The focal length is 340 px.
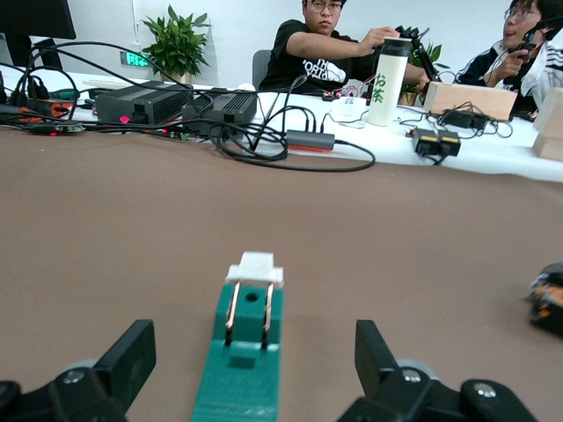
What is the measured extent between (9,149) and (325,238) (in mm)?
512

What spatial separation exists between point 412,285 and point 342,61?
1.710m

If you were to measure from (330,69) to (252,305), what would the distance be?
1.687 meters

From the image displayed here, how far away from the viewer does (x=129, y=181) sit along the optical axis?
18.19 inches

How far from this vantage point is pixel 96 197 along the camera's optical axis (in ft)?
1.368

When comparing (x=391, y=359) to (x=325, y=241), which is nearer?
(x=391, y=359)

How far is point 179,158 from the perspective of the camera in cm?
55.3

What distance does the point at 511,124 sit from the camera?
110.6 cm

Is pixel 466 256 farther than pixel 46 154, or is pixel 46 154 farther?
pixel 46 154

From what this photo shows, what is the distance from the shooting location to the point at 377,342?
129 mm

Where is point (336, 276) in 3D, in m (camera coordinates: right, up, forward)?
(0.049, -0.058, 0.322)

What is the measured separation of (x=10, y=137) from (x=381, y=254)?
627 millimetres

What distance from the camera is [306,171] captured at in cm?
55.1

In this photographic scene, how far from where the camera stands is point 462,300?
0.307 meters

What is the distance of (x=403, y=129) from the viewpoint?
2.980ft

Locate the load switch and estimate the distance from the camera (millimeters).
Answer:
[246, 351], 200 millimeters

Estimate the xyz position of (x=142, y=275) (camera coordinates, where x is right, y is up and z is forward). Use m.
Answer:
(-0.125, -0.054, 0.300)

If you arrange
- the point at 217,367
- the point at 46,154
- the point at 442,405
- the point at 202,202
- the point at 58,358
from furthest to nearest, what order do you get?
1. the point at 46,154
2. the point at 202,202
3. the point at 58,358
4. the point at 217,367
5. the point at 442,405
